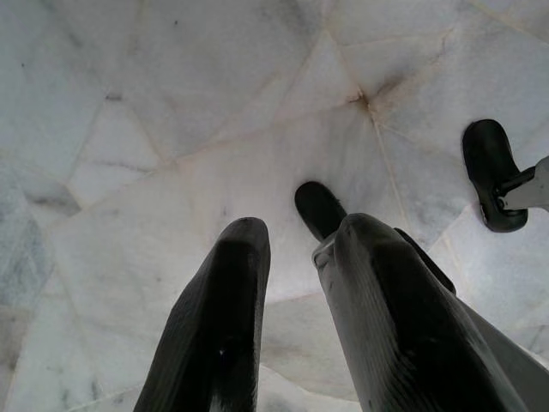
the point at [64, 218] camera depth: 72.7 cm
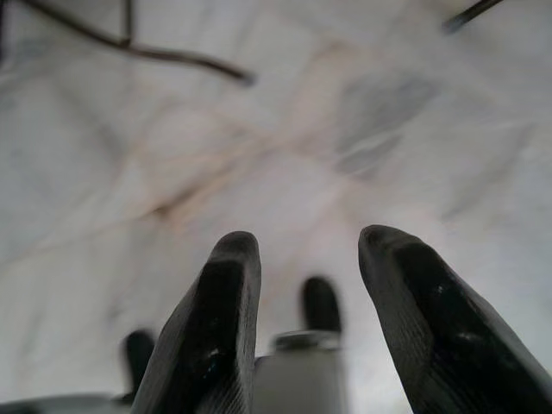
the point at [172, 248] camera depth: 69.8 cm
